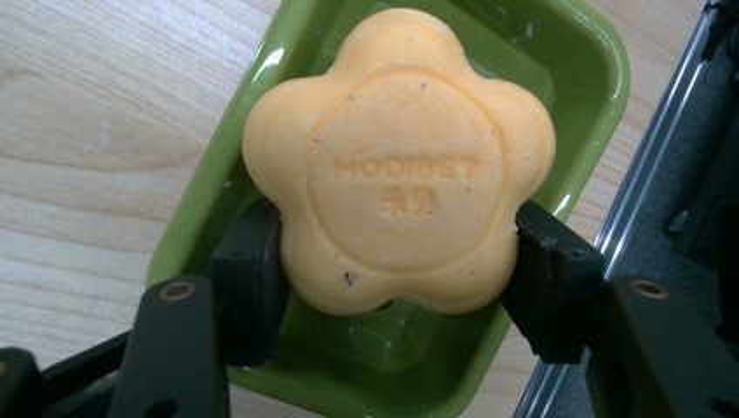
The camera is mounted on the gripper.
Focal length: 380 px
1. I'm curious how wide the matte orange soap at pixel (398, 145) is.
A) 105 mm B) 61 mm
B
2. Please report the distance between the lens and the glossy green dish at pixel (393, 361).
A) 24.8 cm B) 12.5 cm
B
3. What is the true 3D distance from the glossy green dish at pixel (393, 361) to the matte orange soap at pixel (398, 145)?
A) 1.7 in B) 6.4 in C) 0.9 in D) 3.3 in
D
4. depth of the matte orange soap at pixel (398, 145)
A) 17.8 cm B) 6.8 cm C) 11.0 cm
B
